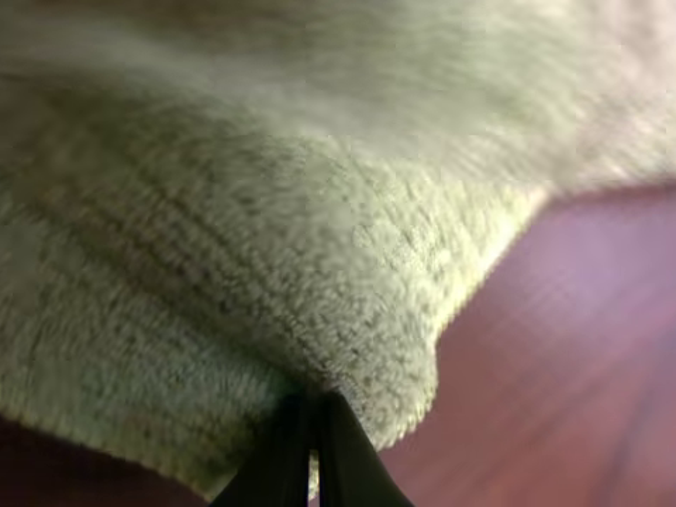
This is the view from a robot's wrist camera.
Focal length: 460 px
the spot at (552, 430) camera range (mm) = 142
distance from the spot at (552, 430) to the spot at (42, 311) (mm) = 141
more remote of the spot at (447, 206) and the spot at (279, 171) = spot at (447, 206)
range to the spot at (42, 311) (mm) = 84
